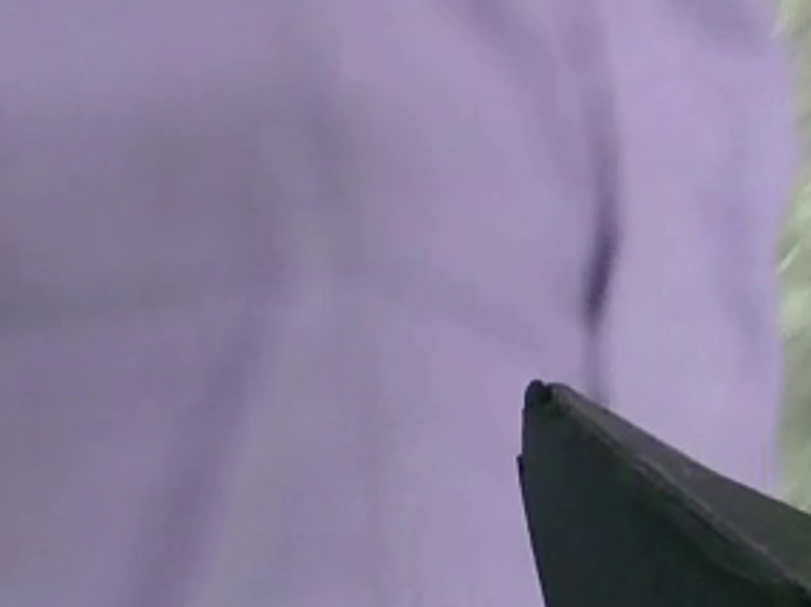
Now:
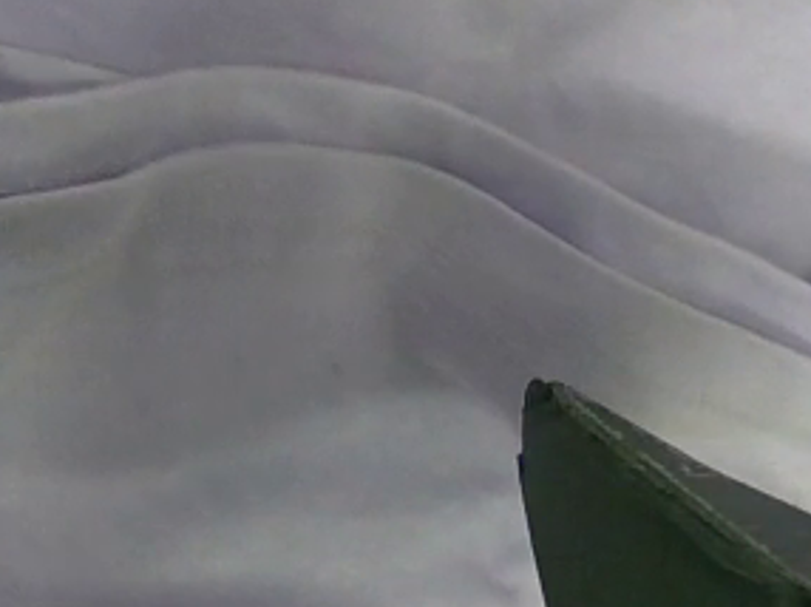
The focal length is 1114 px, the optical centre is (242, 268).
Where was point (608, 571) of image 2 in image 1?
on the gripper
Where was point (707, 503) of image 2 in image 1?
on the gripper
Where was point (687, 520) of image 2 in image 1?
on the gripper
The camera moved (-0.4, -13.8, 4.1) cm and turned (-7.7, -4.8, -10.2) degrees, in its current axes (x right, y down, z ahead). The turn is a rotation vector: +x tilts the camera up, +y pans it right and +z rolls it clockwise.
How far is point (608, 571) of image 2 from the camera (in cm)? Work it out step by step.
Match in image 1: it moves with the camera, so can't triangulate
Depth ≈ 11.4 cm
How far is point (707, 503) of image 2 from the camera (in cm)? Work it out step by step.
Match in image 1: it moves with the camera, so can't triangulate
Depth ≈ 9.9 cm
